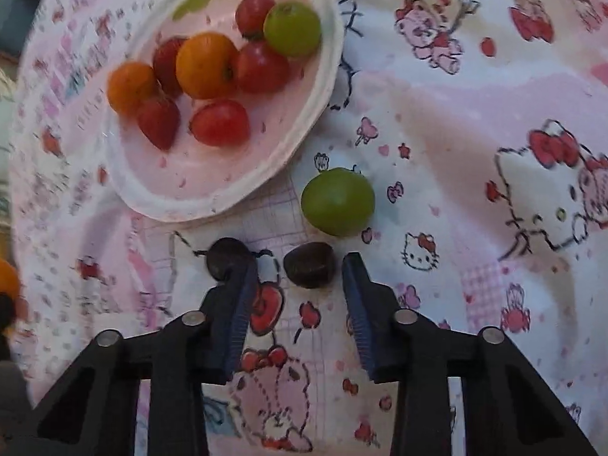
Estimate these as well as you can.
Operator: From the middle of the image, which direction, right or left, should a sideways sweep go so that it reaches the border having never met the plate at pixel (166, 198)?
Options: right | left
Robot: right
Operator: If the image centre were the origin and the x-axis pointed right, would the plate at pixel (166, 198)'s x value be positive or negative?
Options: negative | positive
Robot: negative
